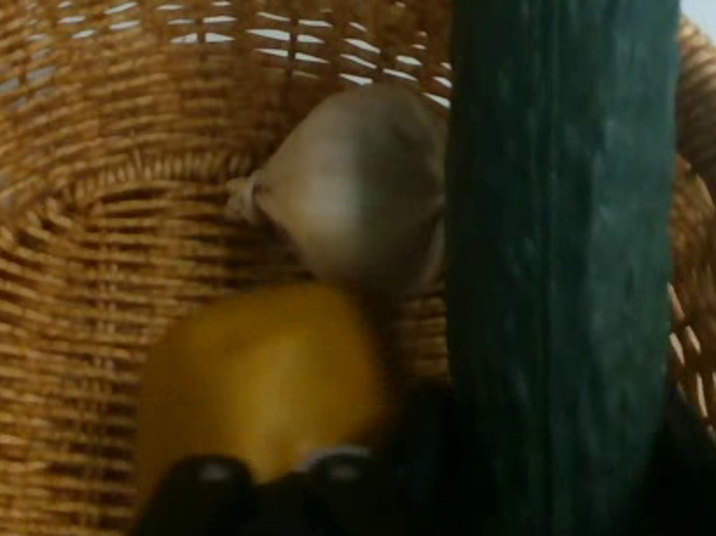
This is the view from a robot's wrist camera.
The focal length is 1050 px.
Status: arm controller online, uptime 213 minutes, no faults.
### camera to the spot at pixel (133,295) distance pls
26.3 cm

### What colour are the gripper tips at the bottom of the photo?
Black

### What is the distance between the camera and the spot at pixel (135,374)?
25.8 cm

### The yellow fruit located at (262,377) is less than 9 cm from camera, true? (Y/N)
N

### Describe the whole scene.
A woven brown basket holds a pale bulb that looks like garlic, a rounded yellow-orange item, and a long dark green cucumber. The cucumber runs from top to bottom on the right. Dark gripper tips show at the bottom edge, close to the yellow-orange item.

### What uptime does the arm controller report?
213 minutes

### Between the pale garlic bulb located at (355,189) and the cucumber located at (564,168), which is at greater depth?
the pale garlic bulb

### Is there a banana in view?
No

